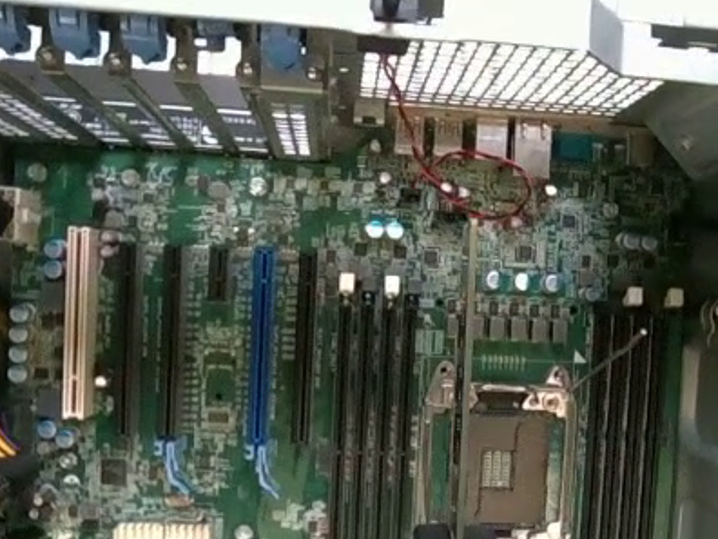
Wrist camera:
Input: What's the z-distance of the processor socket located at (512, 465) from the camera? I need it in millimeters. Reply in plain English.
Output: That's 339 millimetres.
Input: How far off is the surface at (354, 351) from the processor socket located at (512, 465)? I need it in millimeters. Reply in plain English.
Output: Around 96 millimetres.
Input: From this vantage point, how far off is the surface at (151, 507)? I need it in millimeters. Reply in plain English.
Output: Roughly 330 millimetres.
Input: What's the as-the-crow-flies distance from the surface at (145, 507) to the surface at (385, 215)? I need it in millimeters. Reply in plain English.
Output: It's about 178 millimetres.
Input: From the camera, how far is the surface at (24, 144)? I need it in millimeters. Reply in plain English.
Output: Somewhere near 341 millimetres.
Input: camera to the surface at (385, 215) distance pls
I need it in millimeters. Reply in plain English.
Output: Roughly 344 millimetres.
